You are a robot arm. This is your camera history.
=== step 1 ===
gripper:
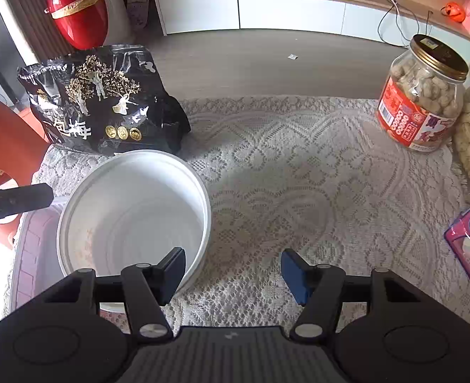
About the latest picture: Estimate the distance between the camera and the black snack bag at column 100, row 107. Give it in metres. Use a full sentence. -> The distance from the camera to the black snack bag at column 100, row 107 is 0.268 meters.
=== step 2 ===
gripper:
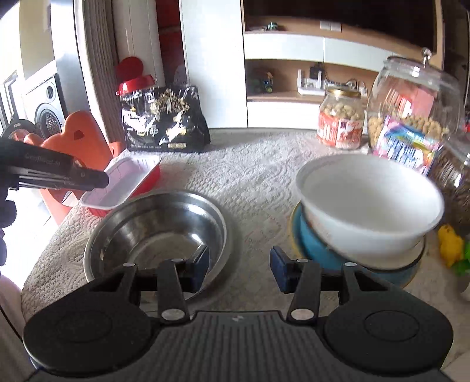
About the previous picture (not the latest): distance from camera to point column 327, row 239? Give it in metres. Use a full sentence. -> The depth of point column 327, row 239 is 0.267 meters.
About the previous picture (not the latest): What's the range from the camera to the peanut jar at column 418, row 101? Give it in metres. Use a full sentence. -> Looking through the camera, the peanut jar at column 418, row 101 is about 0.258 meters away.
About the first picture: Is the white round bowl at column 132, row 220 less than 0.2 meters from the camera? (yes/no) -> no
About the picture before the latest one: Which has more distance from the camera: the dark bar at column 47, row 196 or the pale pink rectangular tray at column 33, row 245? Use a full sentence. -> Seen from the camera, of the pale pink rectangular tray at column 33, row 245 and the dark bar at column 47, row 196 the further one is the pale pink rectangular tray.
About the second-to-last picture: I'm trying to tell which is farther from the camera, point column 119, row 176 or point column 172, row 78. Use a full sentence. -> Given point column 119, row 176 and point column 172, row 78, the farther one from the lens is point column 172, row 78.
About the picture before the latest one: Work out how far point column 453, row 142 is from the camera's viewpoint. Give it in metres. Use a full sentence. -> Point column 453, row 142 sits 0.312 meters from the camera.
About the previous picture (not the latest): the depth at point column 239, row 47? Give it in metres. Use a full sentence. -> Point column 239, row 47 appears at a camera distance of 1.203 meters.
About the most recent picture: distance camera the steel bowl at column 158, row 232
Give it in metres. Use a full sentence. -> Measured from the camera, the steel bowl at column 158, row 232 is 0.286 meters away.
